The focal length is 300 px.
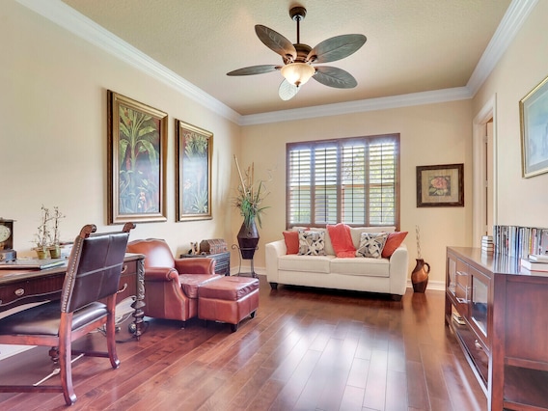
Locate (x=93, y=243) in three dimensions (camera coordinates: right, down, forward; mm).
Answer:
(-1081, 228, 1830)

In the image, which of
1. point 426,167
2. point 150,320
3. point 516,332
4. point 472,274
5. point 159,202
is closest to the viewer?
point 516,332

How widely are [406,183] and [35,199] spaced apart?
4532 mm

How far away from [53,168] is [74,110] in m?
0.58

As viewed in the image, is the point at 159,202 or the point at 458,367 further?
the point at 159,202

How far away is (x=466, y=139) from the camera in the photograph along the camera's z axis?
432 centimetres

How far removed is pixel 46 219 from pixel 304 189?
3.65 metres

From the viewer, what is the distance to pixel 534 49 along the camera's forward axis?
235cm

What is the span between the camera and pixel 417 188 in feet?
15.0

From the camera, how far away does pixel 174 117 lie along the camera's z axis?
160 inches

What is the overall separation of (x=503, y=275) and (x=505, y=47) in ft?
8.37

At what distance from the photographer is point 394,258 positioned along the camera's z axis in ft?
12.4

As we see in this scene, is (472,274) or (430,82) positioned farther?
(430,82)

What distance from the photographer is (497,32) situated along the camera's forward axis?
9.53 feet

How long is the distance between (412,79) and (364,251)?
7.82ft

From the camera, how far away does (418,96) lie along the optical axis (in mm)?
4530

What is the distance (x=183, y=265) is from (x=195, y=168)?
1.56 metres

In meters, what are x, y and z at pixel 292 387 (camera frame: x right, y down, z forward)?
(0.12, 1.17, 1.96)

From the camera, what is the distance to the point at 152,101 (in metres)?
3.70

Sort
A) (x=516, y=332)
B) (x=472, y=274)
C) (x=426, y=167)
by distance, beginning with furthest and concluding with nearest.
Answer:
(x=426, y=167)
(x=472, y=274)
(x=516, y=332)

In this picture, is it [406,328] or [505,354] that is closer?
[505,354]

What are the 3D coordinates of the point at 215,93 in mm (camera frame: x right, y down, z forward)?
(-869, -1677, 4548)

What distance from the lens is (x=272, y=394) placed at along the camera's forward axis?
189 centimetres
